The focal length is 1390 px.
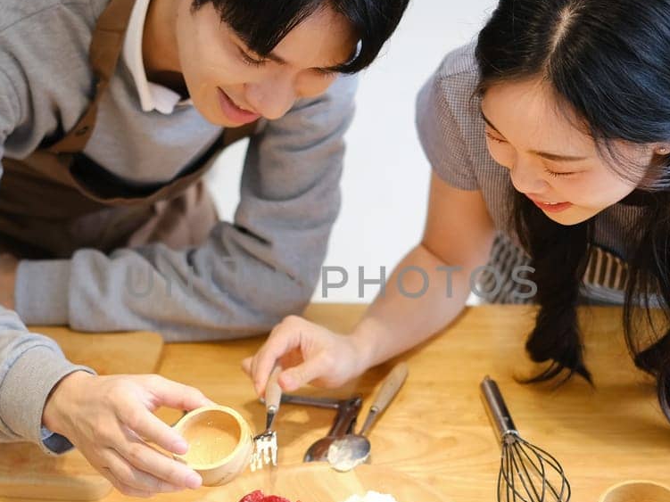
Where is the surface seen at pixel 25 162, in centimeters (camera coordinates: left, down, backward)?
(37, -11, -166)

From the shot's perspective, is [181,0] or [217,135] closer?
[181,0]

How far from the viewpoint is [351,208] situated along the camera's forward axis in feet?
8.64

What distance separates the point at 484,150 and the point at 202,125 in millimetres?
328

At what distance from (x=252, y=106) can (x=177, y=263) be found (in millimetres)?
326

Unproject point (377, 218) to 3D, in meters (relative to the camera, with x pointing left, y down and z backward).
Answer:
(-0.08, -0.06, -2.65)

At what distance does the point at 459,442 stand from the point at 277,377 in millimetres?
199

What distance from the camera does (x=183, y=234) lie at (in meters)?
1.91

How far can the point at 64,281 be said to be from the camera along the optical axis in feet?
5.16

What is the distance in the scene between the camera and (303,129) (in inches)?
60.7

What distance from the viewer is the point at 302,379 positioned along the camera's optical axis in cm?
143

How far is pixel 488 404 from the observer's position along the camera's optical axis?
1.45 m

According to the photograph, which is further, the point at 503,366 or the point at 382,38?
the point at 503,366

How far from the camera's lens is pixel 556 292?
1.48 meters

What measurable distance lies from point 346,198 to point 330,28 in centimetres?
140

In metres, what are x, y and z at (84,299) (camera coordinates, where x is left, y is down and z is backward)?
(0.28, 0.05, -1.56)

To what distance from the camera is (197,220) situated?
1.96 meters

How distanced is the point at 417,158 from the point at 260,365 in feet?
3.93

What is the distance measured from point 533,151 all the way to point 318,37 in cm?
22

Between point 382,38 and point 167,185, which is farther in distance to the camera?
point 167,185

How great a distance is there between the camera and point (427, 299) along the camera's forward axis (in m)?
1.55
